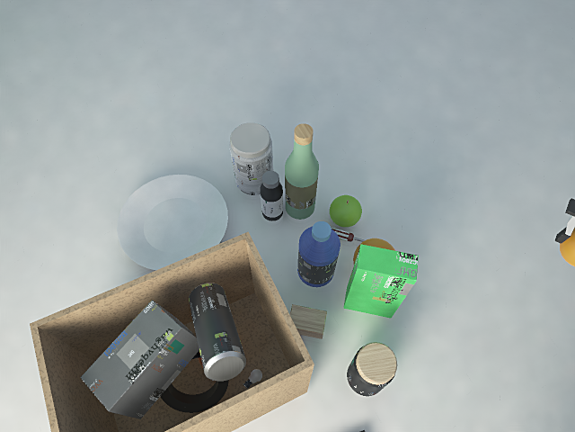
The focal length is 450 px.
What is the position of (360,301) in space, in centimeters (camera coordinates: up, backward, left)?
(-14.5, -75.4, -12.3)

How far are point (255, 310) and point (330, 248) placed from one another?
0.19 m

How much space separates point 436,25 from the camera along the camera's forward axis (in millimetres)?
1180

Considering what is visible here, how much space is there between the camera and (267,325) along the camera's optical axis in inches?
30.80

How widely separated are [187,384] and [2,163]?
63.2 cm

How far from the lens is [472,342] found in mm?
771

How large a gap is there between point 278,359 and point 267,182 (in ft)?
0.99

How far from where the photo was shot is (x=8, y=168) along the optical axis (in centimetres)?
95.1

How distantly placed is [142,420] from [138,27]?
37.62 inches

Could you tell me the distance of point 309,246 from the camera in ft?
2.36

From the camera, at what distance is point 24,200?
0.91 metres

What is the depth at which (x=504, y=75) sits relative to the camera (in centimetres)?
109.0

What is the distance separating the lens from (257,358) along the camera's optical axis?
2.474 feet

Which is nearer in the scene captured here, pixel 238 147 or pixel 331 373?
pixel 331 373

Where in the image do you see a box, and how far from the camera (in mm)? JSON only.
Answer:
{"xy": [141, 362], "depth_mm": 553}

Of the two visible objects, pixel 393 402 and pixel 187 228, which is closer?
pixel 393 402

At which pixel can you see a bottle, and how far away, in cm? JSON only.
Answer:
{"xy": [318, 255], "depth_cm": 71.7}

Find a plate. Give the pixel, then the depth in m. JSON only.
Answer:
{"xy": [171, 220], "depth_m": 0.884}

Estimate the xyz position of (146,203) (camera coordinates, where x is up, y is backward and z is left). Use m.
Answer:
(0.024, -0.897, 0.282)

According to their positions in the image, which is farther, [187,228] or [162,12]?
[162,12]
